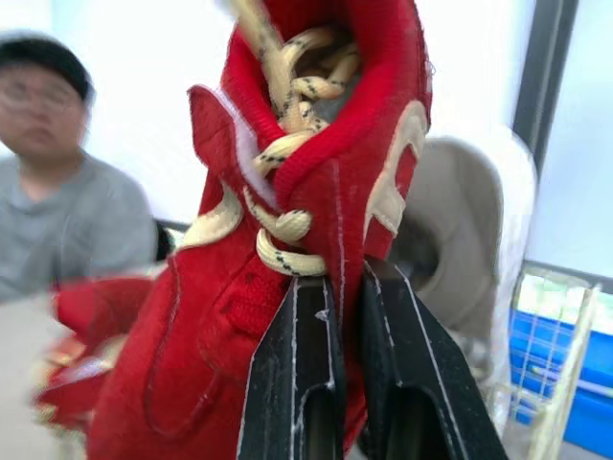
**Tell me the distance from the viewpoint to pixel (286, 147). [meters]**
It's about 0.080 m away.

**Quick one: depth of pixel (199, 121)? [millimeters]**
Approximately 99 mm.

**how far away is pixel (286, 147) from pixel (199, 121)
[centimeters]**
Straight line: 3.3 cm.

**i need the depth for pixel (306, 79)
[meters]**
Around 0.096 m.

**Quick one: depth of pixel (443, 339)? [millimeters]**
Around 66 mm.

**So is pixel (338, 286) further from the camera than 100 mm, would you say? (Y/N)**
N

